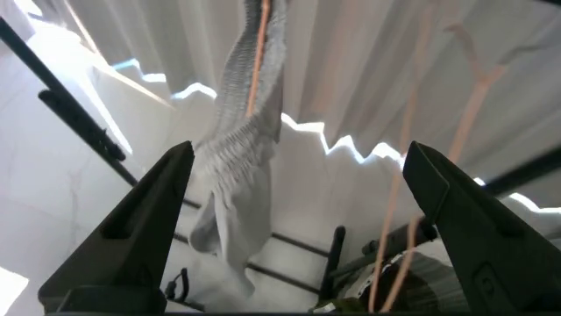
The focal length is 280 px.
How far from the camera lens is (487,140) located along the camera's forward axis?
40.96 inches

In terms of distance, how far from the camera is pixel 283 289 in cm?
108.1

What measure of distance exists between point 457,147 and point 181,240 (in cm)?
116.4

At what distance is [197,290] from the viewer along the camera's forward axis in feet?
3.47

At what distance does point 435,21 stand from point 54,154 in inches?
60.94

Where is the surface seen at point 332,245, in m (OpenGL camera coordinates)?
(0.223, -0.358, -1.152)

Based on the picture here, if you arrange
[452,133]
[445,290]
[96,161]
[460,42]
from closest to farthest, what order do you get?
[460,42], [445,290], [452,133], [96,161]

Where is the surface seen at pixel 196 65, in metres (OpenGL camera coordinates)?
(-0.376, 0.425, -1.320)

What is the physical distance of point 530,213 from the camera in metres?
1.29

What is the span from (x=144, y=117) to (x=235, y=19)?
689 millimetres

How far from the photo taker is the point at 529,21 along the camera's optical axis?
2.244 feet

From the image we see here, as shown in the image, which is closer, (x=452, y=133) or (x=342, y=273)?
(x=342, y=273)

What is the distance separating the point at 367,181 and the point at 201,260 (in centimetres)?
79.0

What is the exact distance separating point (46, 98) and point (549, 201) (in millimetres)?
1797

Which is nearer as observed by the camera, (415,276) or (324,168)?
(415,276)

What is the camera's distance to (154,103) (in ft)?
4.65

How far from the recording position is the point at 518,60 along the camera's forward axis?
2.514 feet

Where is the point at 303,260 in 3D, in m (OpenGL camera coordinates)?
(0.104, -0.411, -1.131)

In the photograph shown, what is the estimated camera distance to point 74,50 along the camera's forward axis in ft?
5.01

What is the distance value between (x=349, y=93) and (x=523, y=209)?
1022 mm

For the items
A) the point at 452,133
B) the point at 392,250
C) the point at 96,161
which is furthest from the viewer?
the point at 96,161

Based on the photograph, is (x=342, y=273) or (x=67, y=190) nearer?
(x=342, y=273)

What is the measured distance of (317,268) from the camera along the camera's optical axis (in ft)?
3.68
